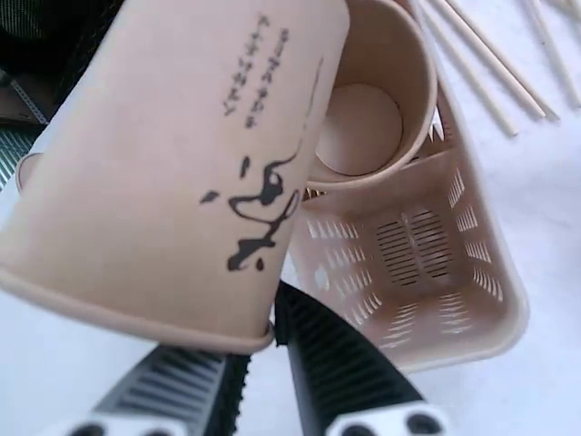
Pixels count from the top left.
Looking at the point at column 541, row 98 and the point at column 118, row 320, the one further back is the point at column 541, row 98.
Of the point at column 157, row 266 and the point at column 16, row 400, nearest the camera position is the point at column 157, row 266.
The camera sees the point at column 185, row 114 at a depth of 12.9 centimetres.
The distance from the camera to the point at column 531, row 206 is 27.0 centimetres.
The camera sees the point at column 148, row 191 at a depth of 12.2 centimetres.
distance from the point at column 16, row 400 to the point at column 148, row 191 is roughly 38.9 centimetres
